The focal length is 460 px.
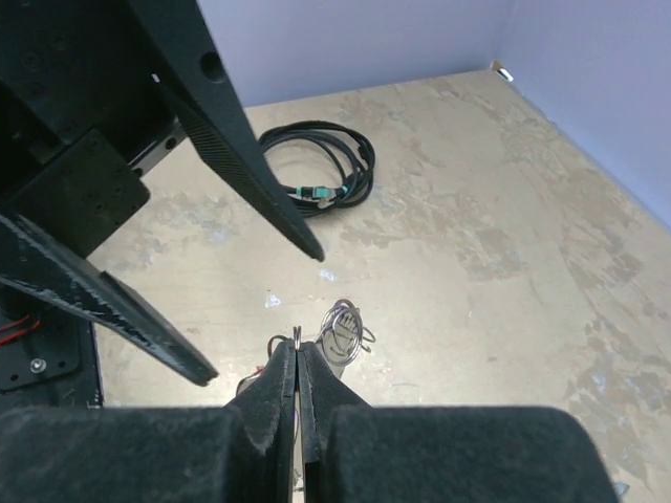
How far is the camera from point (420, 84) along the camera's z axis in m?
0.779

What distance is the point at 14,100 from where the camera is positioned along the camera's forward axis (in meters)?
0.140

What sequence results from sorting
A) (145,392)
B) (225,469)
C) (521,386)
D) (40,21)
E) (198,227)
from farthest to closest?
(198,227) → (521,386) → (145,392) → (40,21) → (225,469)

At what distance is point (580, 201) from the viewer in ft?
2.106

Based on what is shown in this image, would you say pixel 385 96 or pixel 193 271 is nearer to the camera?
pixel 193 271

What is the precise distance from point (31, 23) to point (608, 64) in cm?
76.2

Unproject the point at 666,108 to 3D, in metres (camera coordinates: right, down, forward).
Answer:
(0.431, -0.187, 0.624)

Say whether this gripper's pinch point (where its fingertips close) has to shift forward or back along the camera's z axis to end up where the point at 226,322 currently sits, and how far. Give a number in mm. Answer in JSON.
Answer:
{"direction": "forward", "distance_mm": 313}

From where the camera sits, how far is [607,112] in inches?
27.46

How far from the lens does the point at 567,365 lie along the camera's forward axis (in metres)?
0.481

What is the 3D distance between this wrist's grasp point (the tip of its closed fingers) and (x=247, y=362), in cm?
31.0

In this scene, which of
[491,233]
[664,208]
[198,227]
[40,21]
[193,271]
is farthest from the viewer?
[664,208]

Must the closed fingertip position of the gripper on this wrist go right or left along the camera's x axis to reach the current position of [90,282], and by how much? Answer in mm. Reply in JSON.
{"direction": "left", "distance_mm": 65}

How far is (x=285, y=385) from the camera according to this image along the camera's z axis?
0.102m

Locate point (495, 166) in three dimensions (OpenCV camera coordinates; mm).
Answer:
(227, -122, 668)

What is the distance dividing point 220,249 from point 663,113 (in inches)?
23.71

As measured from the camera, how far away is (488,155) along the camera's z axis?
2.231ft

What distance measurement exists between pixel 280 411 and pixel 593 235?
2.041 ft

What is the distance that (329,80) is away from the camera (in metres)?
0.745

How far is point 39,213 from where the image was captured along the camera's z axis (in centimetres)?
15.5

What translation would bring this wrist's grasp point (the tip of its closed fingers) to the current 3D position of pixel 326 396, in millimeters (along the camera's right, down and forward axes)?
(10, 2, -53)

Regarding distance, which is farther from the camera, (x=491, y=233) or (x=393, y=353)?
(x=491, y=233)

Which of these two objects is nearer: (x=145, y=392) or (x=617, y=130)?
(x=145, y=392)

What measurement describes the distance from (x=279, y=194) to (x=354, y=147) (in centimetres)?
50.8

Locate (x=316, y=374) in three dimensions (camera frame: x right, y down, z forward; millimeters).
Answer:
(-5, 30, 109)

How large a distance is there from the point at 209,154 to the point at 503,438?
0.532 ft

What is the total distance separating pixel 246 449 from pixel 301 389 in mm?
61
